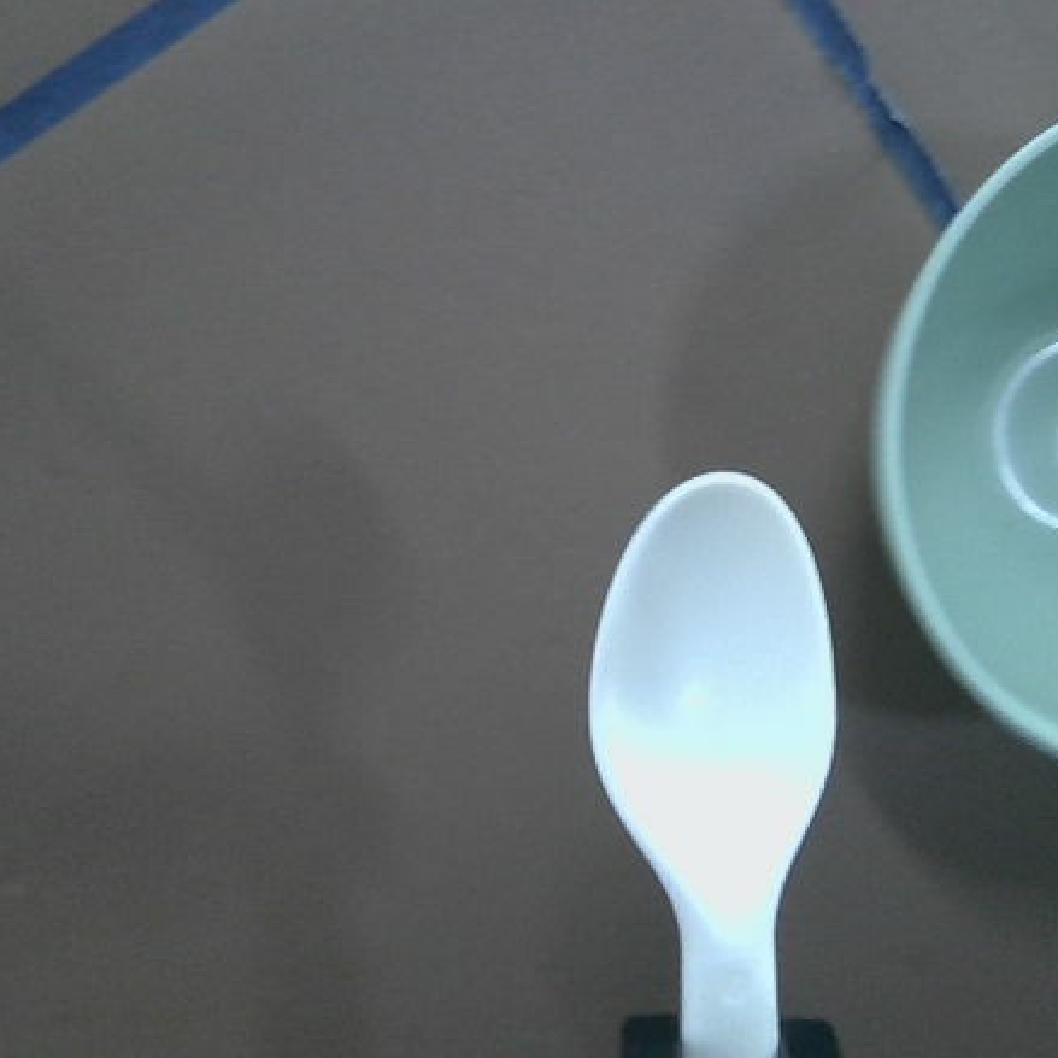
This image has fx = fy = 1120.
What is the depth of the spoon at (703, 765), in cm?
15.2
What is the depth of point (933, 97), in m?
0.27
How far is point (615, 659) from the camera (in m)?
0.16
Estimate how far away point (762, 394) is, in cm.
26.3
